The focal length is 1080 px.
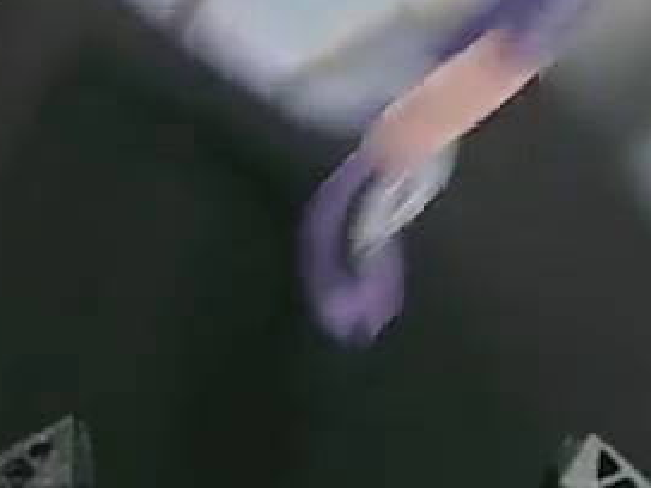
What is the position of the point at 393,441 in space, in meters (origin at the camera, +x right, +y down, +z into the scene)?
(0.023, 0.066, 0.369)

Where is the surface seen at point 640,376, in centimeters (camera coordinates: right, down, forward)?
(11.6, 5.0, 42.4)

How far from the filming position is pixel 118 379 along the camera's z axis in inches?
13.40

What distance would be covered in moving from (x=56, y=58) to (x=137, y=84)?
32 millimetres

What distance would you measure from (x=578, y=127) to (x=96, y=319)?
236mm

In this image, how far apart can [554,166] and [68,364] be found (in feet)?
0.744

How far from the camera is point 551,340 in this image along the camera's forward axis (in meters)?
0.417

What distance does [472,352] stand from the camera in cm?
40.0

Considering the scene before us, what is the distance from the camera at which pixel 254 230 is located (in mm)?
389

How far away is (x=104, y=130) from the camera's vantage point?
38.6cm

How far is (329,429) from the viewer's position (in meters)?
0.361

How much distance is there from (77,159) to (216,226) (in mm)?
55

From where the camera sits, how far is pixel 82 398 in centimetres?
33.3

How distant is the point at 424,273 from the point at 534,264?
5.0 centimetres

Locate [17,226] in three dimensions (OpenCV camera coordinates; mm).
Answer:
(-102, -6, 354)

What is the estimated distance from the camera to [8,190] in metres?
0.359

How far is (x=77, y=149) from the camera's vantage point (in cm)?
37.7

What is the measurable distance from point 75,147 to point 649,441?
23.2 centimetres
